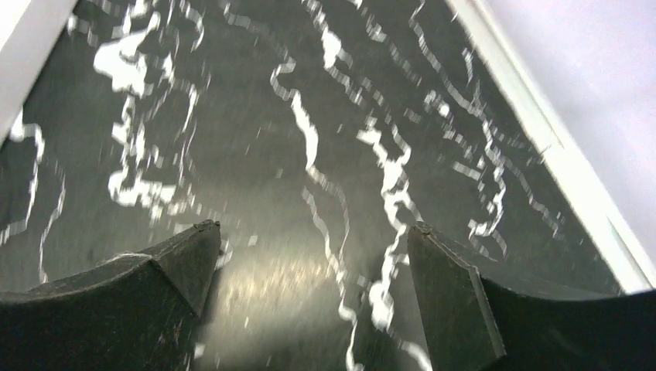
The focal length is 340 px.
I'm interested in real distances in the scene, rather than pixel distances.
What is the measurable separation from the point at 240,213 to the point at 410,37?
175 mm

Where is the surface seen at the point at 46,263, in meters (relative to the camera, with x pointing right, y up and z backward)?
(-0.123, -0.033, -0.144)

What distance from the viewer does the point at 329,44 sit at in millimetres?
224

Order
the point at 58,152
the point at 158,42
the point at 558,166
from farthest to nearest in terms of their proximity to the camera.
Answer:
the point at 558,166
the point at 158,42
the point at 58,152

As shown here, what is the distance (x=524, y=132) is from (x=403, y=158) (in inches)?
3.71

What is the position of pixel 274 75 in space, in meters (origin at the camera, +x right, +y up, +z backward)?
(-0.033, 0.070, -0.206)

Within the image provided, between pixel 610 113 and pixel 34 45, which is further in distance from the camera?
pixel 610 113

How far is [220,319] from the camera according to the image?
14.9cm

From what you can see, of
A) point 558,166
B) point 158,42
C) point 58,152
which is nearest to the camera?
point 58,152

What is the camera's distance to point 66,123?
17.0 centimetres

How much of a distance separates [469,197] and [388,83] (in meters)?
0.089

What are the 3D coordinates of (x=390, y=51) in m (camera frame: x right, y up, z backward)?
(0.043, 0.095, -0.232)

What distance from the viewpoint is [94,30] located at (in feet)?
0.639

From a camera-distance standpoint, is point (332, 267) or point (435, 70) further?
point (435, 70)

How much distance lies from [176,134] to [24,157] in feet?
0.228

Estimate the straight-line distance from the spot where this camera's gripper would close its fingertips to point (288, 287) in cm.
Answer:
3.3

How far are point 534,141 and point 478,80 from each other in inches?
2.22

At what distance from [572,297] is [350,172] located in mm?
136

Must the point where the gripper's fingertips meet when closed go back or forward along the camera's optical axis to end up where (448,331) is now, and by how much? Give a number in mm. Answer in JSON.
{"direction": "back", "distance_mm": 48}

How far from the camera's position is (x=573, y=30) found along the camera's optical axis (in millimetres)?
242

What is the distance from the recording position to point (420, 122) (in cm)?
21.3

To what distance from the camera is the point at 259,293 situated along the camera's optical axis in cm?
15.6

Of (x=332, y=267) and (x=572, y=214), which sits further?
(x=572, y=214)

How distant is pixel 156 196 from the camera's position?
0.164 m

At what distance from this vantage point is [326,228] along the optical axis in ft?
0.571

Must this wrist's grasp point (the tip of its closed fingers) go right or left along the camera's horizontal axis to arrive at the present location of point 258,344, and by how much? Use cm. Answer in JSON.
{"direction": "left", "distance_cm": 2.3}

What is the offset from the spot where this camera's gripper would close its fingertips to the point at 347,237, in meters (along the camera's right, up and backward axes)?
(0.018, -0.008, -0.025)
